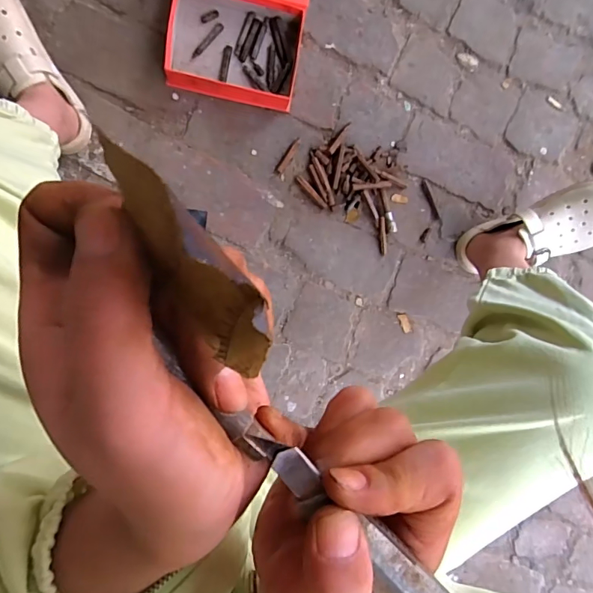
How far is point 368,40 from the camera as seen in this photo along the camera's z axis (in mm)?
795

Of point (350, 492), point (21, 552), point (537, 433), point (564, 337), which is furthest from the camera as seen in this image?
point (564, 337)

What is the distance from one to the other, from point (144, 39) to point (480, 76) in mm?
600

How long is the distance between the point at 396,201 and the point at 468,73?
274mm

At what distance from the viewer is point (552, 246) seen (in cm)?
72.1

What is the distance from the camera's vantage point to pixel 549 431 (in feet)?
1.223

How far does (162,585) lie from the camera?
8.04 inches

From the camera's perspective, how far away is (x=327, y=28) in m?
0.778

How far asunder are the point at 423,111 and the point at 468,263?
289mm

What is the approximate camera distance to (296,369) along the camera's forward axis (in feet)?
2.633

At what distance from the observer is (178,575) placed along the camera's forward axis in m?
0.210

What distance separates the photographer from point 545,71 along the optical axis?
2.791 feet

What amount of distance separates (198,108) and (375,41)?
339 mm

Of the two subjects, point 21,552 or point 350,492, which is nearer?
point 350,492

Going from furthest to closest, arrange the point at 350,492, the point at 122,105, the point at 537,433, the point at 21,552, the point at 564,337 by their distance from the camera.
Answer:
1. the point at 122,105
2. the point at 564,337
3. the point at 537,433
4. the point at 21,552
5. the point at 350,492

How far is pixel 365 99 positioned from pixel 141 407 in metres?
0.798

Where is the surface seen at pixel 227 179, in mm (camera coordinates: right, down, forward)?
(-120, -203, 772)

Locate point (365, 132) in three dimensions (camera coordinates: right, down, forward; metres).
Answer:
(0.124, -0.294, 0.799)

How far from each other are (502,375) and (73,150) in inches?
27.06

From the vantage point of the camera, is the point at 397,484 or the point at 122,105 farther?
the point at 122,105

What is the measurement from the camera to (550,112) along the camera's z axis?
85.5cm

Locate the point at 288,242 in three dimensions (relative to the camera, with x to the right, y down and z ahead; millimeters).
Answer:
(-14, -97, 791)
